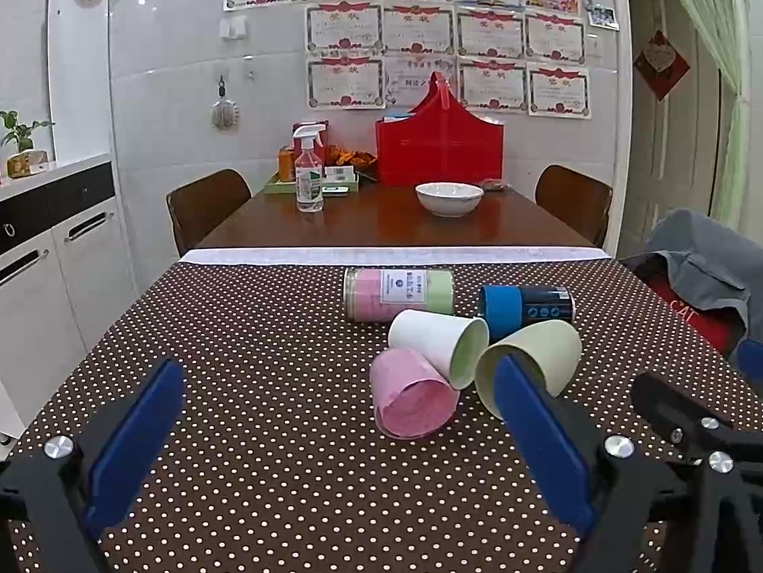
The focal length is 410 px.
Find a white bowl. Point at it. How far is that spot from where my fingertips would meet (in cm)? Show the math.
Where the fingertips would meet: pixel (334, 354), depth ≈ 13.1 cm
White bowl: pixel (446, 199), depth ≈ 91.8 cm
Ahead = object depth - fingertip depth = 91.8 - 13.1 = 78.7 cm
Right of the fingertips ≈ 25.3 cm
Down from the fingertips ≈ -14.4 cm
Distance = √(ahead² + right² + down²) = √(78.7² + 25.3² + (-14.4)²) = 83.9 cm
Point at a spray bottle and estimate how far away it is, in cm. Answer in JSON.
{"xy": [308, 166], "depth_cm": 100.5}
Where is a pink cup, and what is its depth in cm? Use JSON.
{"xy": [416, 399], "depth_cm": 31.9}
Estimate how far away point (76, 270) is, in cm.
128.0
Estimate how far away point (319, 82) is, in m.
1.403
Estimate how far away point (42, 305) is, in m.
1.093
